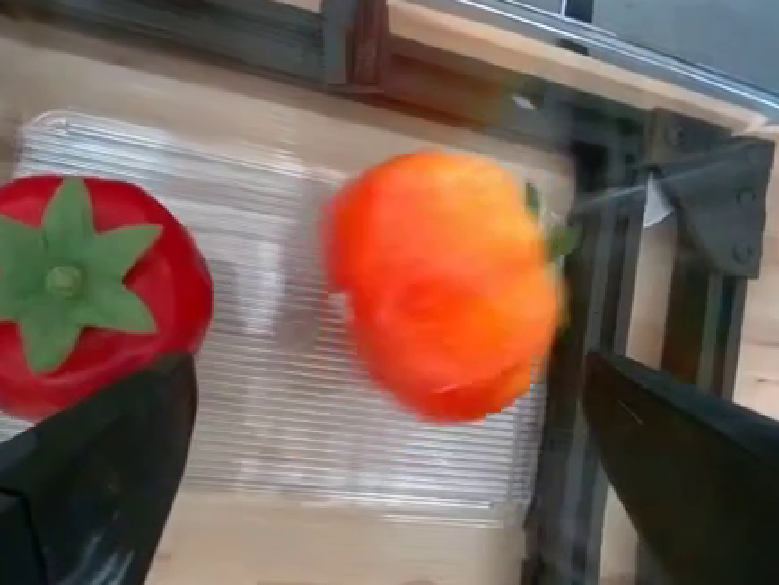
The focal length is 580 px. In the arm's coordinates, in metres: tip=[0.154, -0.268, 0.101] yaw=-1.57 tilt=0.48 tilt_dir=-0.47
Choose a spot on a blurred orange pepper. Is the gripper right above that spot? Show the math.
Blurred orange pepper: pixel (446, 284)
Where the gripper would land: (298, 349)
Gap right in the picture ≈ 0.032 m
Gap up in the picture ≈ 0.021 m
Picture right, in the arm's axes = (cos(yaw), sin(yaw)) = (cos(-1.57), sin(-1.57)) = (0.001, -1.000)
Picture up, in the arm's axes = (-sin(yaw), cos(yaw)) = (1.000, 0.001)
Move = gap right × picture right + gap up × picture up = 0.032 × (0.001, -1.000) + 0.021 × (1.000, 0.001) = (0.021, -0.032) m
New position = tip + move = (0.154, -0.268) + (0.021, -0.032) = (0.175, -0.300) m
Distance to move = √(0.021² + (-0.032)²) = 0.038 m
Lined up (within 0.02 m)? 0.038 ≥ 0.02, so no
